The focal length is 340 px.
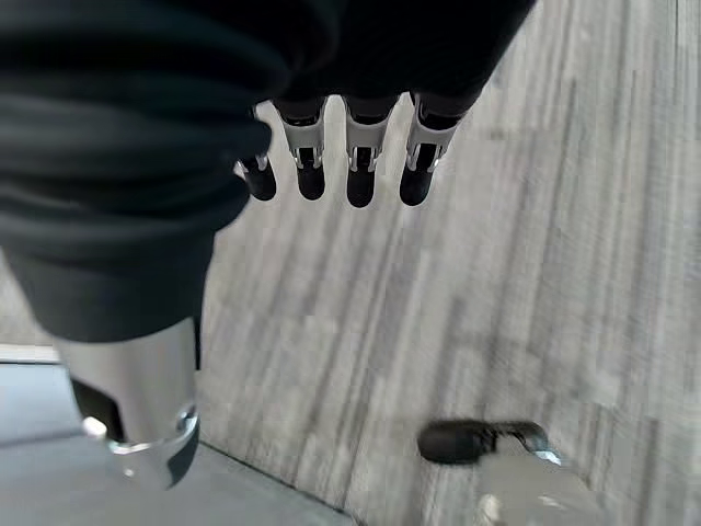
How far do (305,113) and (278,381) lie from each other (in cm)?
61.0

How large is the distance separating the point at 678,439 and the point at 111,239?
682 millimetres

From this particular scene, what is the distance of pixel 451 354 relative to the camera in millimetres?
574

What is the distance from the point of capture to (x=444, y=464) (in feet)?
1.72

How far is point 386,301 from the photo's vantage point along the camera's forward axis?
63.1 centimetres

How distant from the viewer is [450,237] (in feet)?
2.02

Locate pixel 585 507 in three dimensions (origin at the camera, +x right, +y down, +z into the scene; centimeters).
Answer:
(20.1, 18.2, 27.2)

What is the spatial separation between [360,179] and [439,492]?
54.4cm

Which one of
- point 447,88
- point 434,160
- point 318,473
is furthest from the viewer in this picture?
point 318,473

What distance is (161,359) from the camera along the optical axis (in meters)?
0.06

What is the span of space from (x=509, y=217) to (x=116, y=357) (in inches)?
25.39

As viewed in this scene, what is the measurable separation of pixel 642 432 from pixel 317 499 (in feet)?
1.62

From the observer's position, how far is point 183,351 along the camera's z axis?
0.07 metres

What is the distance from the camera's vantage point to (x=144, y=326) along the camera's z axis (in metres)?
0.06

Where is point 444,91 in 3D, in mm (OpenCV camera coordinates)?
(27, -45, 84)

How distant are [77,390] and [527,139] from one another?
0.73 meters

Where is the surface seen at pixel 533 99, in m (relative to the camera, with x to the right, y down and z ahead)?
(0.364, -0.325, 0.625)

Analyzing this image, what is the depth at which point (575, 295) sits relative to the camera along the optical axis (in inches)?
21.08

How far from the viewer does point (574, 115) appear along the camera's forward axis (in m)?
0.60

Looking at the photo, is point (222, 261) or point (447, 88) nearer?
point (447, 88)

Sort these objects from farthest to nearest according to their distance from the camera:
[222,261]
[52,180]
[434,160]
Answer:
[222,261] → [434,160] → [52,180]

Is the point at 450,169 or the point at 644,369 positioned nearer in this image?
the point at 644,369

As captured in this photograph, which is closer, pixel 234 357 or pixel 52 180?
pixel 52 180
